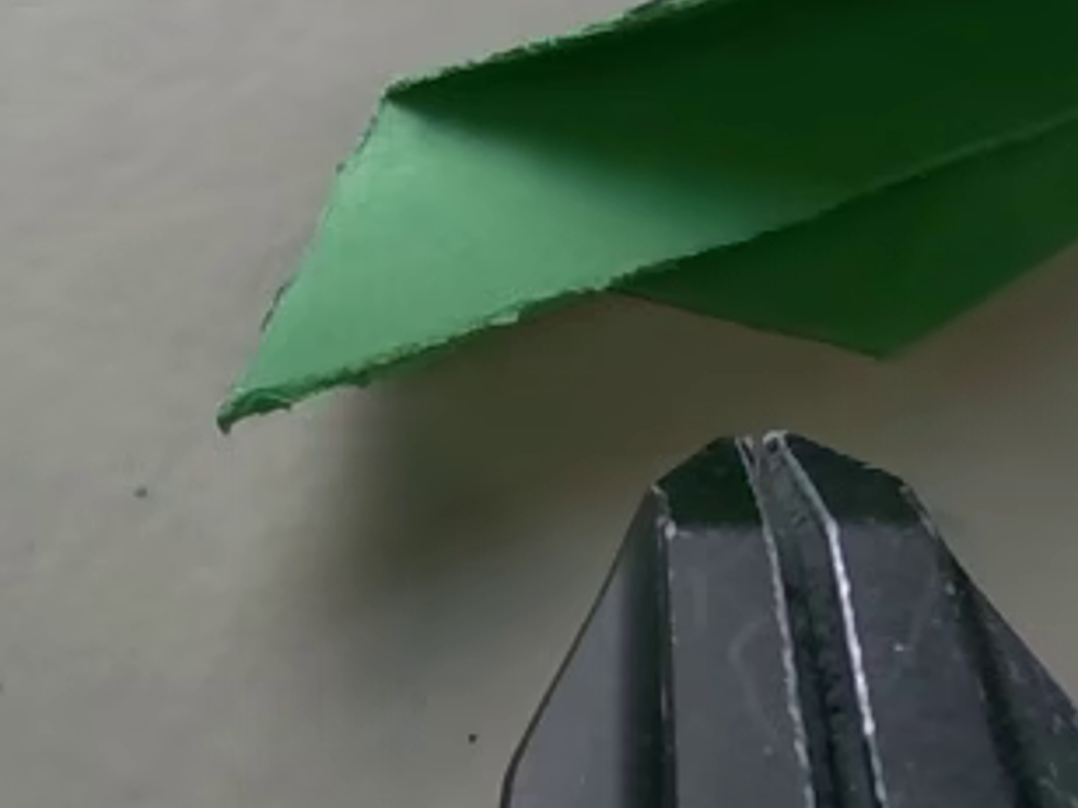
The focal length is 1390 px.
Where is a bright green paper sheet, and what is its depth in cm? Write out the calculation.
Pixel: (827, 145)
Endpoints: (658, 0), (778, 329)
Span in the image = √((778 − 658)² + (329 − 0)²) = 350 px
Real span ≈ 4.0 cm
Distance from the camera = focal length × real span / span in the image = 1390 × 4.0 / 350 = 15.9 cm
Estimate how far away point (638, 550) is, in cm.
8.1
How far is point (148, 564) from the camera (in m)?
0.127
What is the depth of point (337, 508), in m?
0.135
